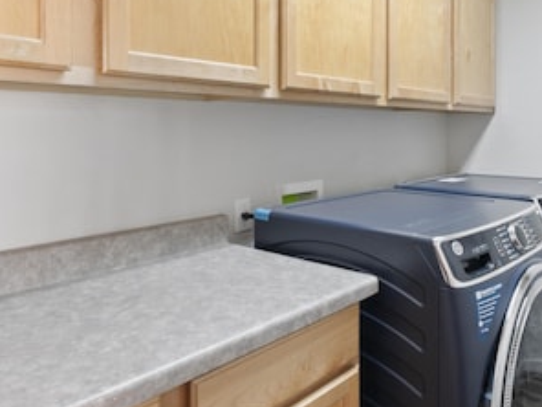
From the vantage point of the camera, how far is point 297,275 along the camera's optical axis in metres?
1.26

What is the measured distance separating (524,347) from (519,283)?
17cm

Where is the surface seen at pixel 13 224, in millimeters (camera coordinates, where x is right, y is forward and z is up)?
(-592, 1337, -33)

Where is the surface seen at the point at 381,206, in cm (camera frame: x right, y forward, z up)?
(40, 165, -1)

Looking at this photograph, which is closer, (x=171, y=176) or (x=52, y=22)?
(x=52, y=22)

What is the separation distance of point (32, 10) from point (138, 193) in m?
0.65

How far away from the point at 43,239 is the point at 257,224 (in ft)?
1.84

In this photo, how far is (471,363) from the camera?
112 cm

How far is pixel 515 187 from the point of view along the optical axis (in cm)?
197

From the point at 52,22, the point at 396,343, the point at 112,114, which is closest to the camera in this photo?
the point at 52,22

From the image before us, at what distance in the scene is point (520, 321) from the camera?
1196mm

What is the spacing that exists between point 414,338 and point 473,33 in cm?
165

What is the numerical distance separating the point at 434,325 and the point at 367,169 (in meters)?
1.23

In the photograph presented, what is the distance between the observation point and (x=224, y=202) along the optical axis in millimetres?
1741

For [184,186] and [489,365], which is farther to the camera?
[184,186]

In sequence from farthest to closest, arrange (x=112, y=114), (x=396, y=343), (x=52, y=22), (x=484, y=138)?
(x=484, y=138)
(x=112, y=114)
(x=396, y=343)
(x=52, y=22)

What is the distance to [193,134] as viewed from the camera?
1639 mm

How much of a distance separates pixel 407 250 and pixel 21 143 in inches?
38.8

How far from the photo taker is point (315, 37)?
4.73 ft

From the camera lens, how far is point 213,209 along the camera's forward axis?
1.72 m

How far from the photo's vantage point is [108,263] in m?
1.45

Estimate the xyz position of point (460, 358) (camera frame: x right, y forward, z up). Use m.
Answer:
(0.45, 1.11, -0.36)

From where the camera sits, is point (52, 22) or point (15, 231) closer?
point (52, 22)
